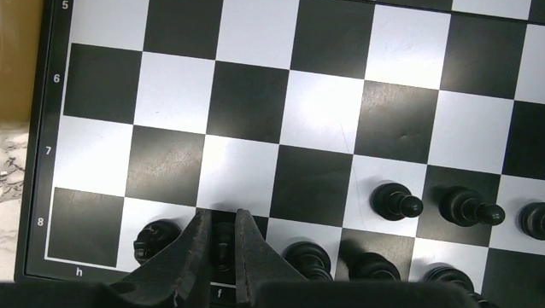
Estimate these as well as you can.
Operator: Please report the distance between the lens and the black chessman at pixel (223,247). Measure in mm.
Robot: Around 143 millimeters
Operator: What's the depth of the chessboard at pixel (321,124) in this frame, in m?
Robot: Around 0.159 meters
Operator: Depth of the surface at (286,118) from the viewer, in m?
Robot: Around 0.158 meters
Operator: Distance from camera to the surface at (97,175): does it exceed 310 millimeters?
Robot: Nope
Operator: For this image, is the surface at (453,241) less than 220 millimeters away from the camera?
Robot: Yep
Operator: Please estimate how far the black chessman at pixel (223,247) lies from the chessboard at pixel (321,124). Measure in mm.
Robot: Around 65 millimeters
